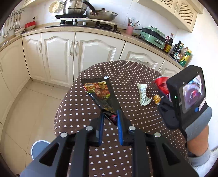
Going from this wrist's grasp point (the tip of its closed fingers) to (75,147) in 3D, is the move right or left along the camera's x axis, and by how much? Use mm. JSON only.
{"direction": "left", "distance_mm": 27}

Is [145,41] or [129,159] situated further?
[145,41]

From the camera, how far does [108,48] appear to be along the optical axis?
1.990 ft

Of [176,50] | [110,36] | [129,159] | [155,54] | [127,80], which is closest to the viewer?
[129,159]

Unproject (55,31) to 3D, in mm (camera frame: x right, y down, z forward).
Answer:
(-469, -516, 463)

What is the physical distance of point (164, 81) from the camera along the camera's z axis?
21.2 cm

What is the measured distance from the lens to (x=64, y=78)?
847 mm

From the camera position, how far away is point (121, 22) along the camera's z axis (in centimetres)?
80.1

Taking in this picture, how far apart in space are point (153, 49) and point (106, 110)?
0.689 meters

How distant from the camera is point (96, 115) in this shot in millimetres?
152

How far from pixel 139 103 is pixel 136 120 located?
5.2cm

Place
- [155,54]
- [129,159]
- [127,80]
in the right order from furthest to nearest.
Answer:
[155,54] → [127,80] → [129,159]

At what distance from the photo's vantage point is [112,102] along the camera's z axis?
0.414 ft

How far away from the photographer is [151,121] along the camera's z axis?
0.575 ft

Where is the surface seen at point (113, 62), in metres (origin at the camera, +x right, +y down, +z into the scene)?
(0.016, -0.117, 0.326)

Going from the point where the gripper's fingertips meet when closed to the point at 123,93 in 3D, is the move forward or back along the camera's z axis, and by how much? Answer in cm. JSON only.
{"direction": "forward", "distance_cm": 8.3}

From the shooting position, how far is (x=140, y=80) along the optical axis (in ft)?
0.936

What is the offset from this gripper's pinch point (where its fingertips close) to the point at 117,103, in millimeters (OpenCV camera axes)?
(12, -15, -4)

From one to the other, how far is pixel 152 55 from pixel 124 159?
0.736m

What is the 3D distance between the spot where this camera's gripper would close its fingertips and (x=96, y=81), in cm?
5.5

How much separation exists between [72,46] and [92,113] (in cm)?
66.8

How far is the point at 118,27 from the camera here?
850 millimetres

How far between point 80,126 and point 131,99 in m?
0.136

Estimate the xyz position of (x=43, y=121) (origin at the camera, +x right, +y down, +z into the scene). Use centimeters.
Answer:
(-70.4, 32.3, 63.9)

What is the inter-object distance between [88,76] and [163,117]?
0.215 m

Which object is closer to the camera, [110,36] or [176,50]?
[110,36]

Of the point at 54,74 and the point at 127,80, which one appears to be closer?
the point at 127,80
